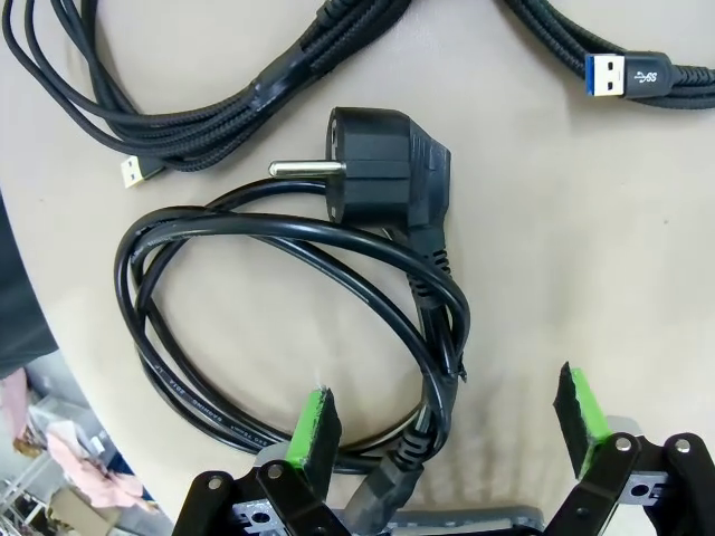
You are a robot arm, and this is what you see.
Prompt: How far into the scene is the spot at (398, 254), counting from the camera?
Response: 118 mm

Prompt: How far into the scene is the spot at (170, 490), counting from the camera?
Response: 263 mm

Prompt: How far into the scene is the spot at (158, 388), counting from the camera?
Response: 199 mm

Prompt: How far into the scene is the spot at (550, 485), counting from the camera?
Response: 184 mm

